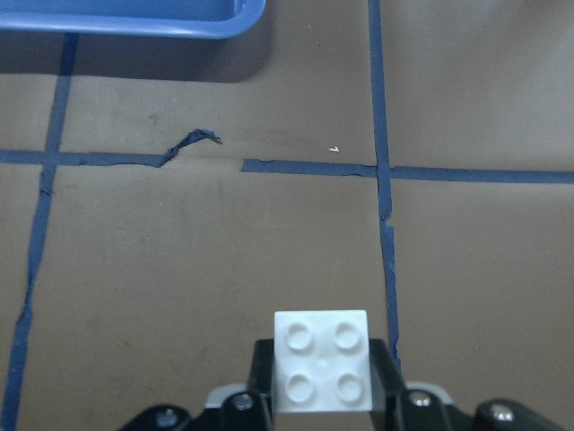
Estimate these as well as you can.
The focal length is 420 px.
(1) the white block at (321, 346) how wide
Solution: about 3.0 centimetres
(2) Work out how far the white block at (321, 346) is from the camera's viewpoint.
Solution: about 13.7 centimetres
